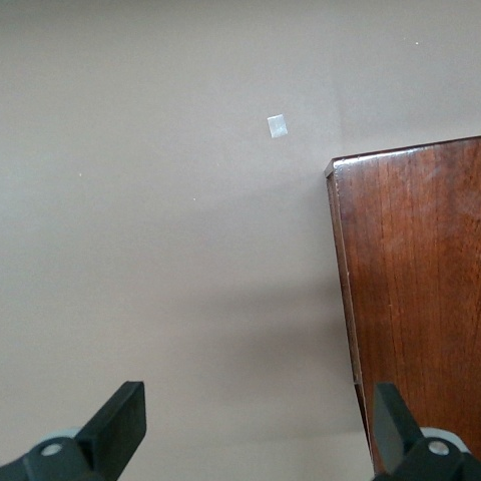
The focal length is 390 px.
distance from fingertips to the box seen at (471,292) - 28.8 centimetres
